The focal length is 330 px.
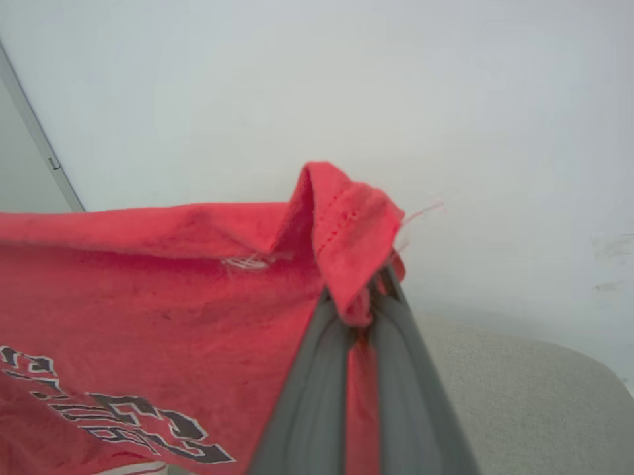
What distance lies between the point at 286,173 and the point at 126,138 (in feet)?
1.44

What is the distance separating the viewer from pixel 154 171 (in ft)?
2.80

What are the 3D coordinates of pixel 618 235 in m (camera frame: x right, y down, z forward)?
(0.514, -0.004, 0.483)

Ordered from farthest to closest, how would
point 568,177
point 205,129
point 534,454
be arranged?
point 205,129
point 568,177
point 534,454

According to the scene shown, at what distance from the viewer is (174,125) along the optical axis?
29.59 inches

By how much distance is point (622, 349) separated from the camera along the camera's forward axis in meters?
0.58

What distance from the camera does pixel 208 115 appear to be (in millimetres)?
699

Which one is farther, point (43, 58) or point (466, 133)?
point (43, 58)

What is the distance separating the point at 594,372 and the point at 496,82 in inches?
18.43

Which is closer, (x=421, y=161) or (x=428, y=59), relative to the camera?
(x=428, y=59)

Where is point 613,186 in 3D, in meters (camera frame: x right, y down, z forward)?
(0.473, -0.082, 0.453)

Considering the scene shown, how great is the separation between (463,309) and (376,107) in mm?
468

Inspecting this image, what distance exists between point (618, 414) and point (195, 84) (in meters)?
0.91

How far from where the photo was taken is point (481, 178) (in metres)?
0.53

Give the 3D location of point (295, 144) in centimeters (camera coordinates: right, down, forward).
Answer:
(-4.2, -18.6, 65.1)

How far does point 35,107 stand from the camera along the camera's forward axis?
915 mm

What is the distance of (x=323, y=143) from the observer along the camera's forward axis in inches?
24.62

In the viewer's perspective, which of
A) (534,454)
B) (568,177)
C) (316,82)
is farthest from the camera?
(316,82)

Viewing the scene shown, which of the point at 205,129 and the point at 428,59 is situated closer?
the point at 428,59

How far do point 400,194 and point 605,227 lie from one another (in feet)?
1.18

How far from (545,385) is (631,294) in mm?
299

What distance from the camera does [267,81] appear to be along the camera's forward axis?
23.99 inches

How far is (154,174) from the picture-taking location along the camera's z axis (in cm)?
86.3
